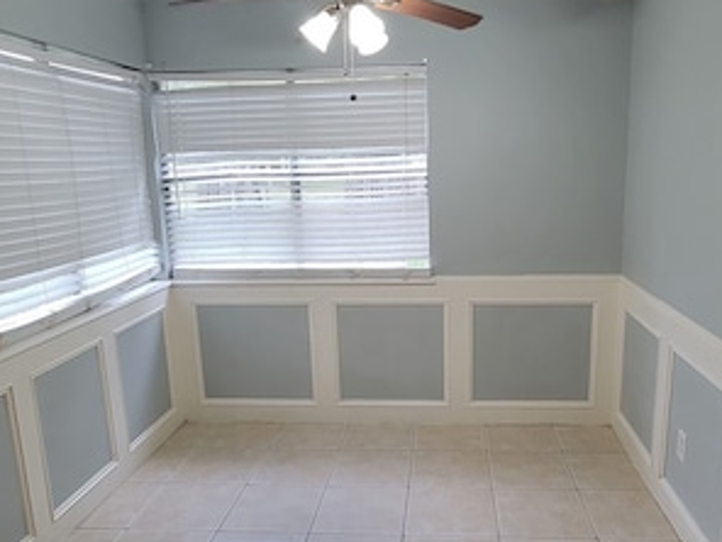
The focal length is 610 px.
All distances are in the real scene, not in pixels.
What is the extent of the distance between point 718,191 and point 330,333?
211cm

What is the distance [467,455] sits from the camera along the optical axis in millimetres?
3086

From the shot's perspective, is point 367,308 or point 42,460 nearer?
point 42,460

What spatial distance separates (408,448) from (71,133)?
86.0 inches

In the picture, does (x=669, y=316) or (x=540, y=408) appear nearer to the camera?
(x=669, y=316)

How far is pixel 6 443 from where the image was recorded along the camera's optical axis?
223 cm

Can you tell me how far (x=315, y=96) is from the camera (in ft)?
10.7

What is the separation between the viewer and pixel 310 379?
3526 mm

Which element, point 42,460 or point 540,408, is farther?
point 540,408

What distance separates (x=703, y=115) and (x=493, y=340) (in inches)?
64.4

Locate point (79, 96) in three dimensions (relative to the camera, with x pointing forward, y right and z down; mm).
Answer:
(2723, -1192, -742)

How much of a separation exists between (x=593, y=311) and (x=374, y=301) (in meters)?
1.21

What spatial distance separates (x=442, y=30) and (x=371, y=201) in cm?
93

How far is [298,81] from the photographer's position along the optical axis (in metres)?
3.24

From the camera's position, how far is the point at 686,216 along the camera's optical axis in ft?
7.39

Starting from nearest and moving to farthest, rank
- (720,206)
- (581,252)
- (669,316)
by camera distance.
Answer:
(720,206), (669,316), (581,252)

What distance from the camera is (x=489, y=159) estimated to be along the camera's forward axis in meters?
3.16

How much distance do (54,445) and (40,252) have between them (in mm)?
770

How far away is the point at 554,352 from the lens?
3312 mm

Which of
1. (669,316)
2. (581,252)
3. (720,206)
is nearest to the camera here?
(720,206)

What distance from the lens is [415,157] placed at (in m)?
3.24

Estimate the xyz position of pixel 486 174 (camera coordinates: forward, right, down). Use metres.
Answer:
(3.17, 0.68, -0.50)

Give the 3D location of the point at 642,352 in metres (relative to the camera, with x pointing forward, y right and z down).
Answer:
(2.79, 1.36, 0.39)
